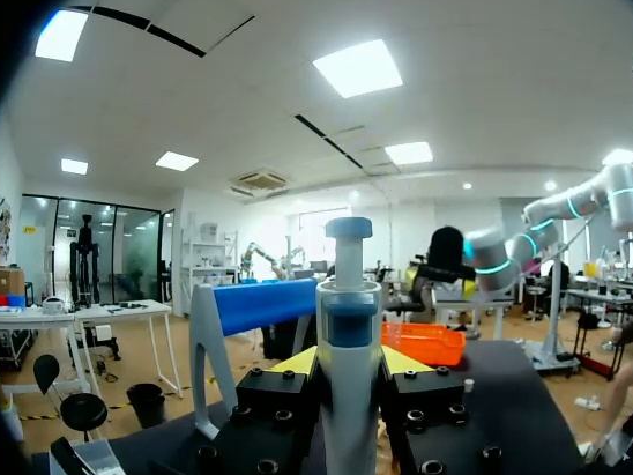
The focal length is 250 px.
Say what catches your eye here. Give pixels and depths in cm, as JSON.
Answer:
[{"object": "pipette", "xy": [348, 368], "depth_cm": 8.3}]

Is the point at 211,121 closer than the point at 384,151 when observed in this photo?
Yes

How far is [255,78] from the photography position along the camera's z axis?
6.051ft

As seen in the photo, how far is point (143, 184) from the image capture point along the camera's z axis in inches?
160.96

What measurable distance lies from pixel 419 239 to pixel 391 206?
1.060 meters

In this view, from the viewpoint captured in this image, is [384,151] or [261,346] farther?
[384,151]

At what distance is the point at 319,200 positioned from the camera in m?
5.506

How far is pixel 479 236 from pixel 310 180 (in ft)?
14.121

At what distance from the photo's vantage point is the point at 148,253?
4804mm

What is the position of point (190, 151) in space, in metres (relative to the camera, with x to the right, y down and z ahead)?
(-1.896, -1.279, 3.140)

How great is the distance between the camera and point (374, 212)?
578.3 centimetres

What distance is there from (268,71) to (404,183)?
3246mm

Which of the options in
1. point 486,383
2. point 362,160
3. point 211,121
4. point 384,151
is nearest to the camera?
point 486,383

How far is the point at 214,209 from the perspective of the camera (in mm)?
5029

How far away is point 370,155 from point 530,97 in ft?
7.890

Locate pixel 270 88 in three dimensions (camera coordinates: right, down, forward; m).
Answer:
(-0.474, -1.421, 2.007)

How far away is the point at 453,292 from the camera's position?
2132mm

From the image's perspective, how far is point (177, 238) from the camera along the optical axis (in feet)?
14.490
